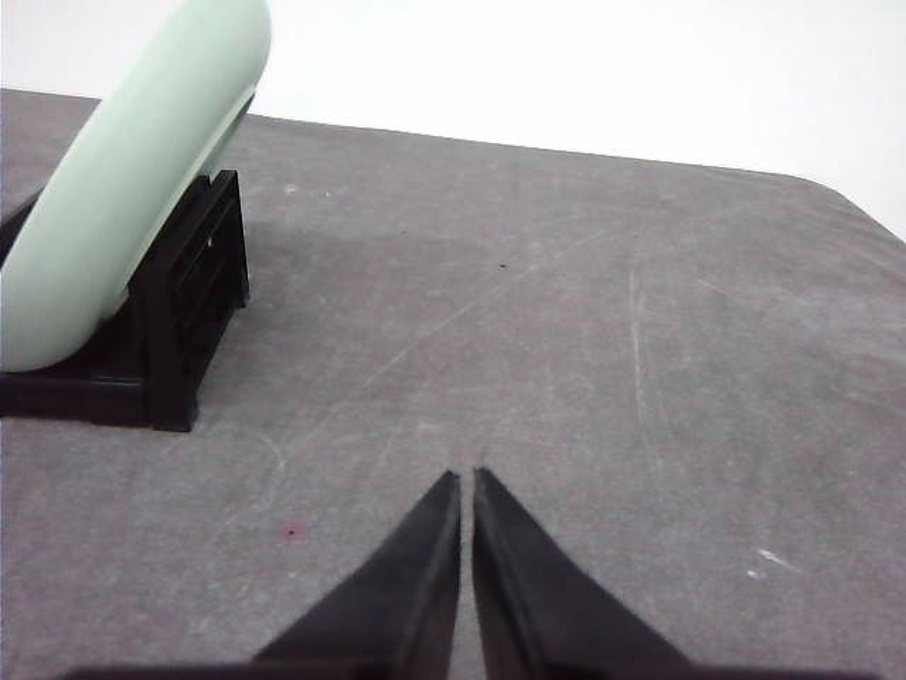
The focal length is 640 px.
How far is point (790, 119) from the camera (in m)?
0.656
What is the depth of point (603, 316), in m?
0.411
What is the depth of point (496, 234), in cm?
49.7
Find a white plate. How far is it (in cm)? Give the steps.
Location: (159, 133)
Edges: (72, 144), (171, 210)
Size in the image = √((171 − 72)² + (210 − 144)²) = 119 px
Real size ≈ 4.1 cm
Distance from the camera = focal length × real size ÷ size in the image = 640 × 4.1 ÷ 119 = 22.1 cm
